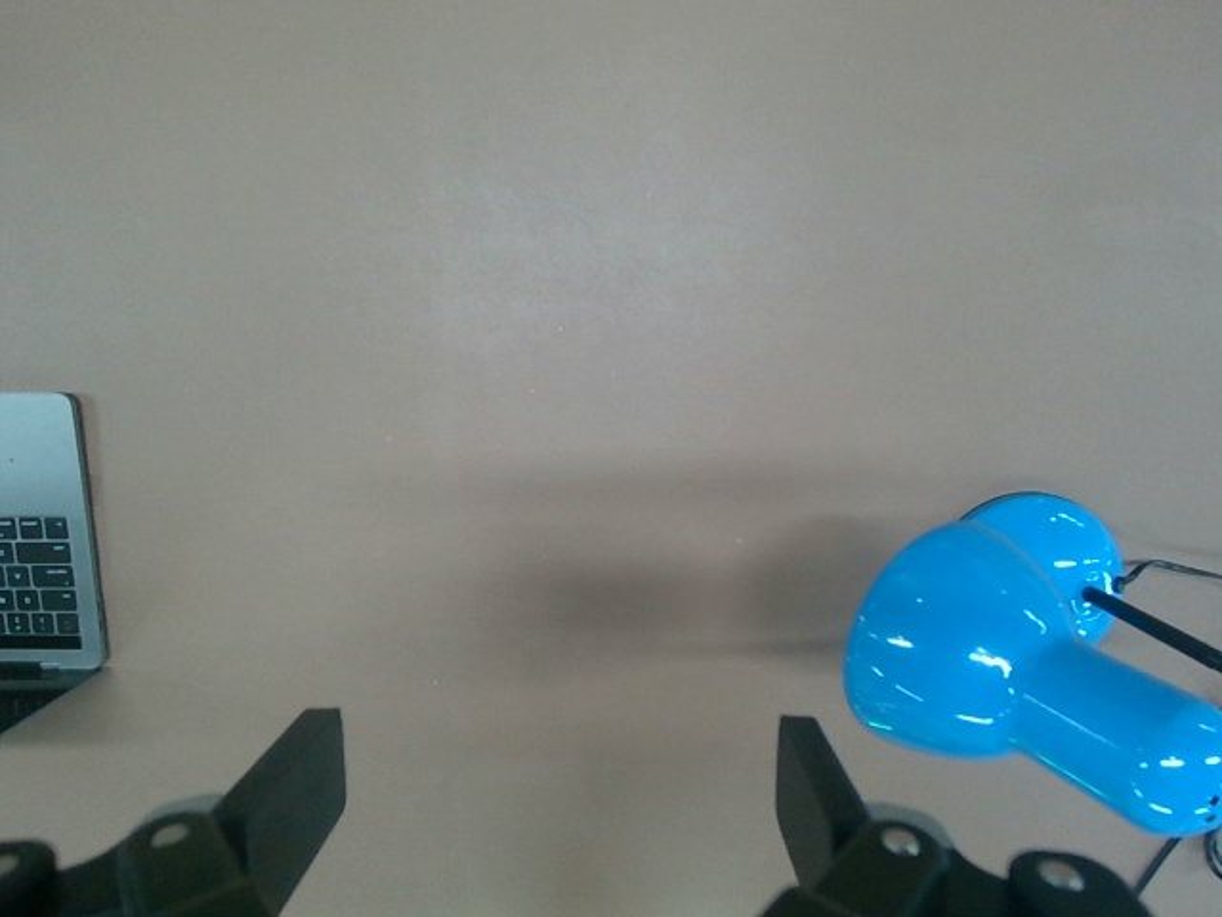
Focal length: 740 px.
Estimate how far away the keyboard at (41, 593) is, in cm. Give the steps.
Actual size ≈ 10.3 cm
Endpoints: (41, 516), (41, 648)
Size in the image = 648 - 516 = 132 px
Depth = focal length * actual size / size in the image = 740 * 10.3 / 132 = 57.7 cm
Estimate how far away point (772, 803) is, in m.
0.583
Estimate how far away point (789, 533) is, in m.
0.550
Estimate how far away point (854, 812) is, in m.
0.115
